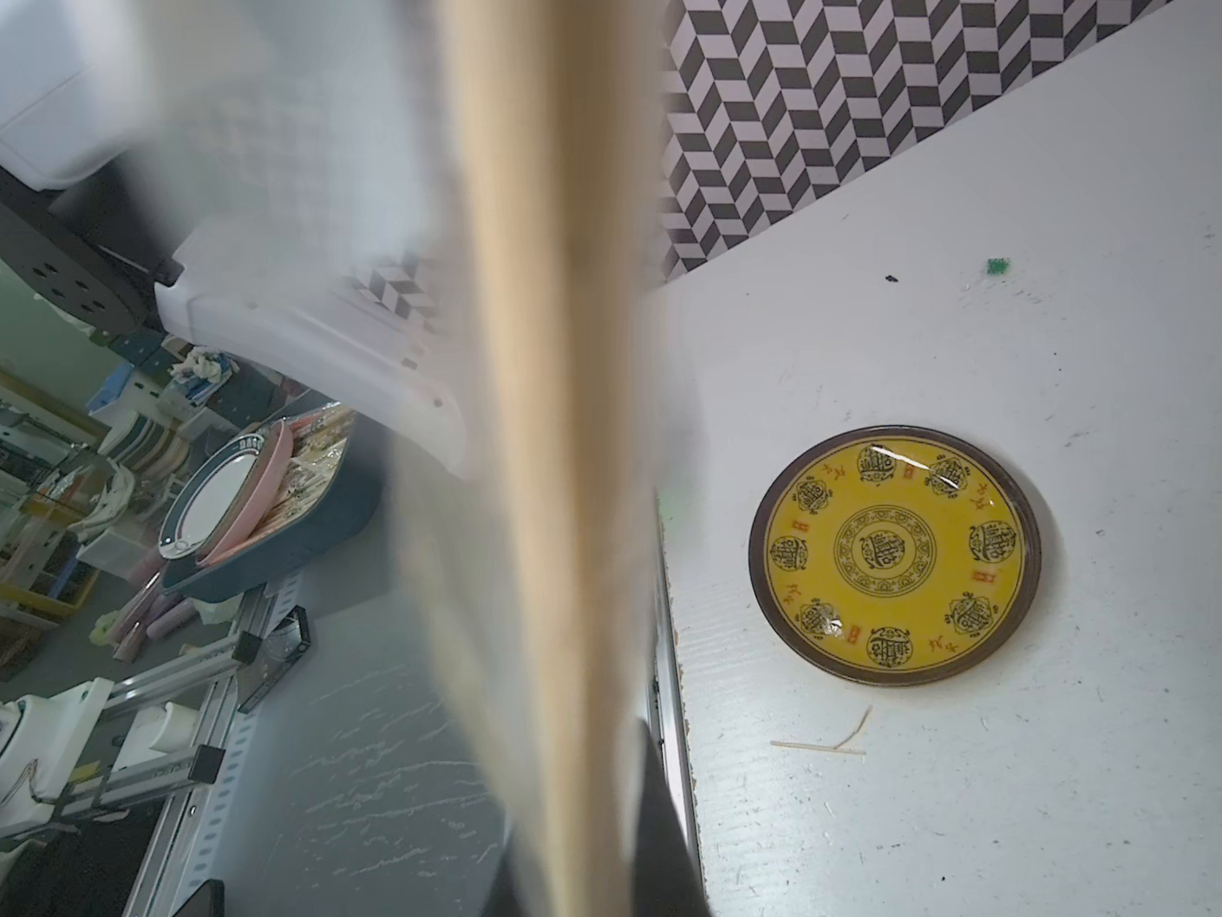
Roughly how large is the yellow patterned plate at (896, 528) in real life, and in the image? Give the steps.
Physical size ~ 14.9 cm
Edges: (895, 426), (895, 684)
Size in pixels = 684 - 426 = 258 px
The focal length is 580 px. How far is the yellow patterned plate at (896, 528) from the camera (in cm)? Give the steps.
Depth = focal length * physical size / size in pixels = 580 * 14.9 / 258 = 33.5 cm
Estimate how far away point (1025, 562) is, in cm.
29.9
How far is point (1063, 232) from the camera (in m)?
0.398
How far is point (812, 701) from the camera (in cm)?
32.2
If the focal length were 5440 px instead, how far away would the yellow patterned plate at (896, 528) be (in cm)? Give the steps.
Depth = focal length * physical size / size in pixels = 5440 * 14.9 / 258 = 314.2 cm
